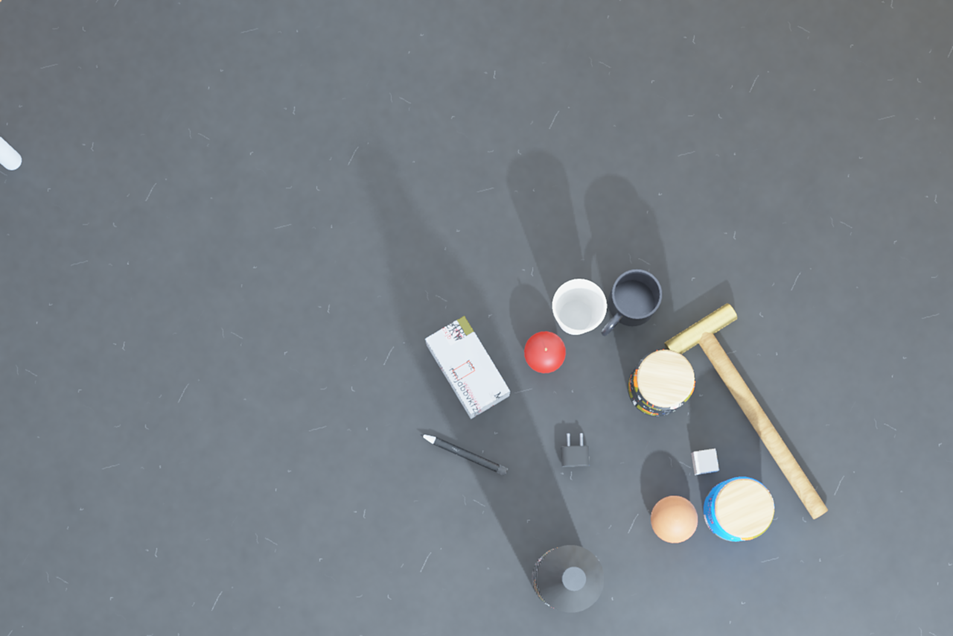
- wondering how long the box located at (467, 367) is
- 0.4 ft
- 0.7 ft: is the jar located at (738, 509) wider than that? Write 1 for yes and 0 for no.
- 0
- Determine whether the box located at (467, 367) is wider than 0.14 ft. Write 1 for yes and 0 for no.
- 1
